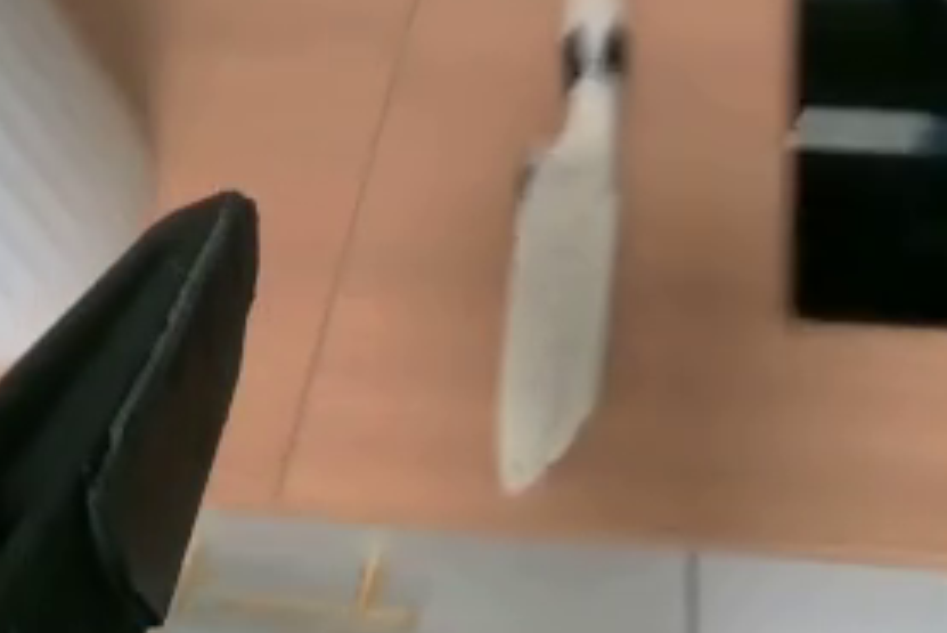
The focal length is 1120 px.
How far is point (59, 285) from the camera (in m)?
0.456
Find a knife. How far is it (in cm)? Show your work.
Location: (569, 200)
Edge pixels: (518, 222), (617, 231)
Size in the image = √((617 - 518)² + (231 - 222)²) = 99 px
Real size ≈ 3.9 cm
Depth = focal length × real size / size in the image = 1120 × 3.9 / 99 = 44.1 cm
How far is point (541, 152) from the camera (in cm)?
46.5
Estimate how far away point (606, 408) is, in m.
0.405
